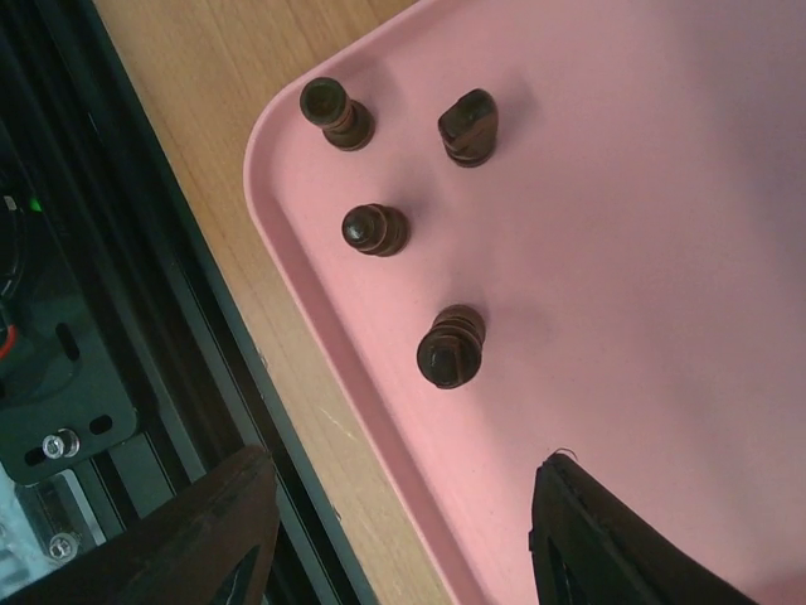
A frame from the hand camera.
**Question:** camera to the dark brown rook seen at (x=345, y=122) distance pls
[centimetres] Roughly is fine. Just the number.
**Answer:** 15

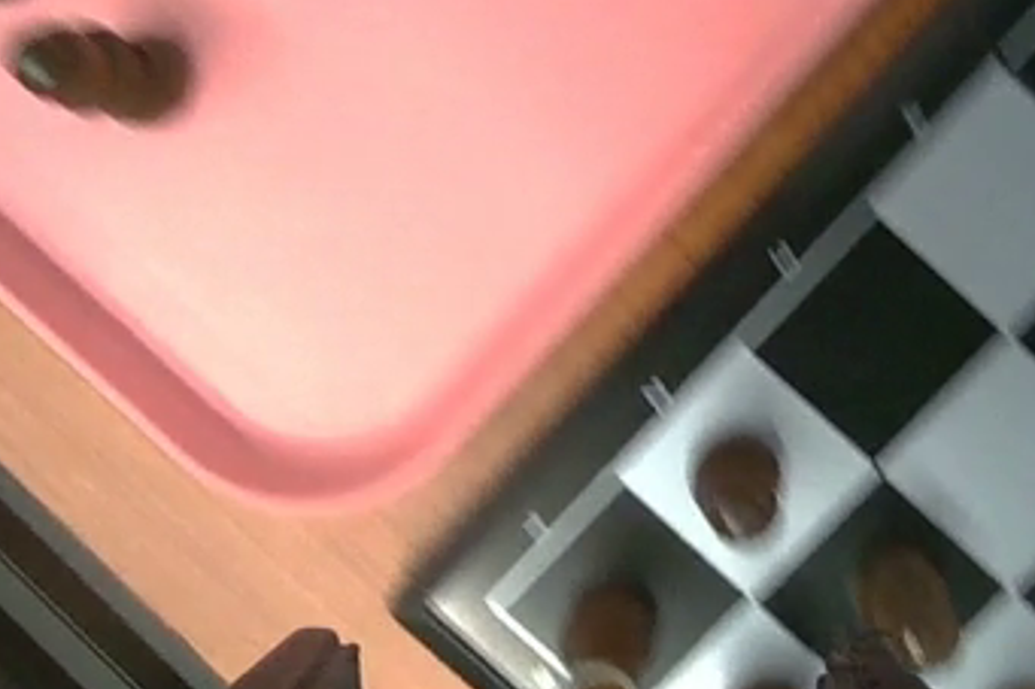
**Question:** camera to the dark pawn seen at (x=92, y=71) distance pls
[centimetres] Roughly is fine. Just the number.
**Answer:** 19

